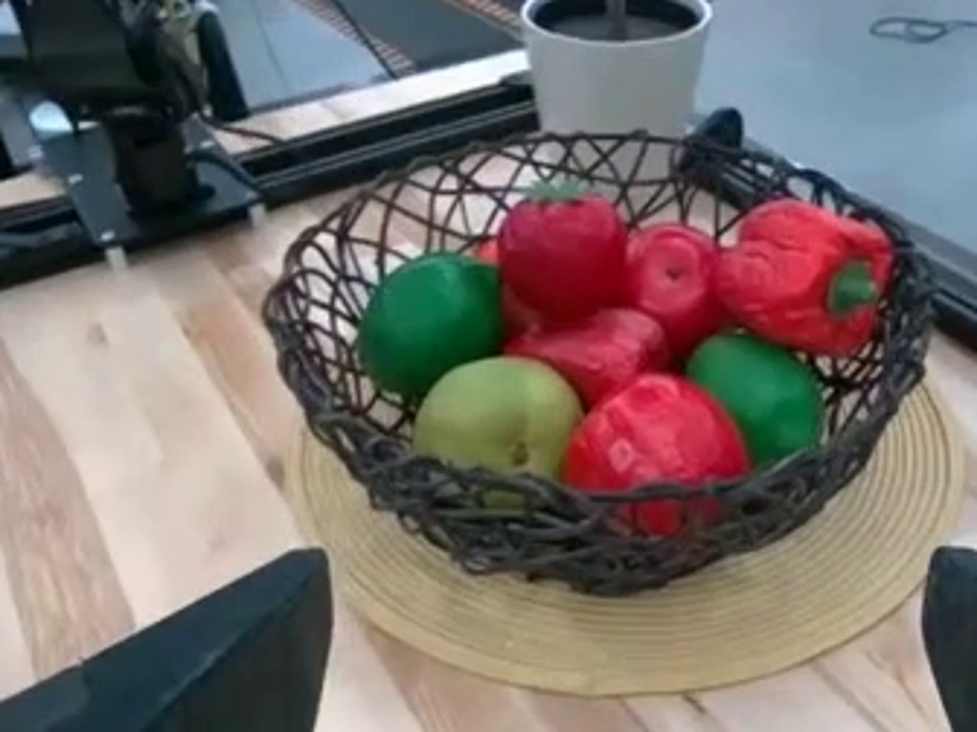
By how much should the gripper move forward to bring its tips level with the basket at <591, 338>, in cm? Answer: 35.5
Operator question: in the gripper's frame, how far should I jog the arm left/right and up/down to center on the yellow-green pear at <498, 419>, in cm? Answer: left by 3.3; down by 9.1
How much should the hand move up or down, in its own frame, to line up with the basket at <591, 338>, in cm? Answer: down by 6.6
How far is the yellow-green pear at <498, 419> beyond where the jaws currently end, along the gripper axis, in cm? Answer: 30.4
